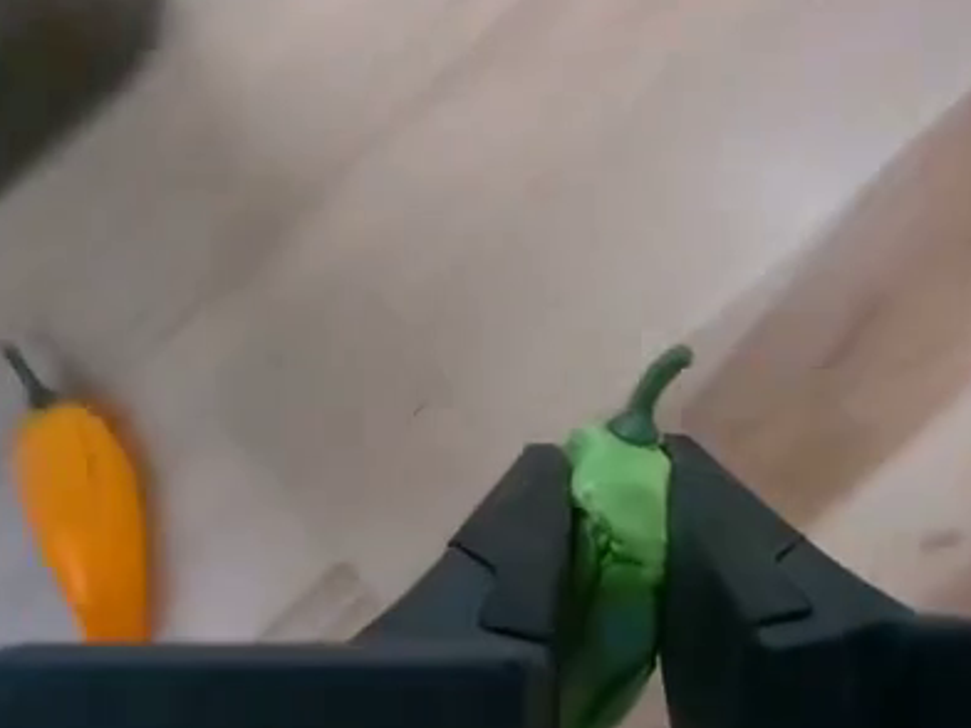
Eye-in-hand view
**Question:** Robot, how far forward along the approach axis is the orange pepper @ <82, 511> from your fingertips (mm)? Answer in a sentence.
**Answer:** To be level with the orange pepper @ <82, 511>, the gripper must still advance 25 mm.

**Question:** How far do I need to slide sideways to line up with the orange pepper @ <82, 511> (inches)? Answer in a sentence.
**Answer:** The side-to-side move that centers the gripper on the orange pepper @ <82, 511> is 3.5 in left.

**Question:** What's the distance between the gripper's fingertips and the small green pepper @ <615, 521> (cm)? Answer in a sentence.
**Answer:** Measured at the fingertips, my distance to the small green pepper @ <615, 521> is 2.5 cm.

